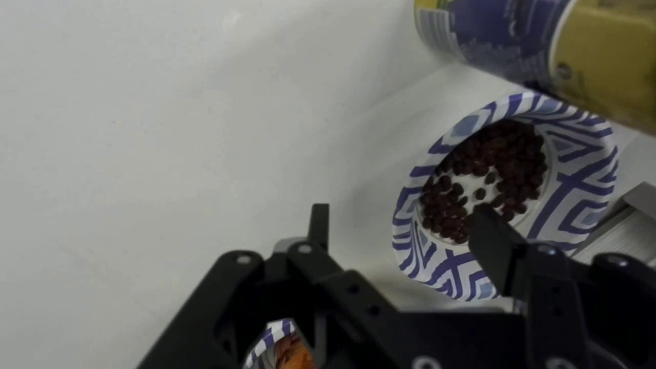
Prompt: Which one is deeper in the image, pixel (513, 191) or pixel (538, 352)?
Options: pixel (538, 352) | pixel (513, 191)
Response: pixel (513, 191)

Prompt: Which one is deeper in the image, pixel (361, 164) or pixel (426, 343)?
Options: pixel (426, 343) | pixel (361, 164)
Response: pixel (361, 164)

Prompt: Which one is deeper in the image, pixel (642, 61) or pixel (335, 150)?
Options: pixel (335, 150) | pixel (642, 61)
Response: pixel (335, 150)

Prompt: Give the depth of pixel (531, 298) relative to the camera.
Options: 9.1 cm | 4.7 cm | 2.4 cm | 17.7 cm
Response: 9.1 cm

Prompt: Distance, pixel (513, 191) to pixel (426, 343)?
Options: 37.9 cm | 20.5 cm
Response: 20.5 cm

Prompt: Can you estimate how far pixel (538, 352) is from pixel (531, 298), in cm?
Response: 2.2 cm

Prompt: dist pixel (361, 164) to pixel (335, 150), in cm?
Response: 2.0 cm

